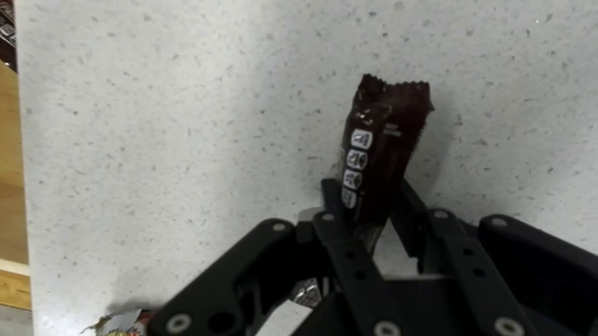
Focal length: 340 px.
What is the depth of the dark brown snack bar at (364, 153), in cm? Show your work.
Real span ≈ 2.7 cm
Endpoints: (341, 143), (405, 170)
Span in pixels = sqrt((405 - 341)^2 + (170 - 143)^2) = 69 px
Depth = focal length * real span / span in pixels = 340 * 2.7 / 69 = 13.3 cm
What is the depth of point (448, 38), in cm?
13.8
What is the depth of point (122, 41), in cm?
14.1
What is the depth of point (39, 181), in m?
0.173
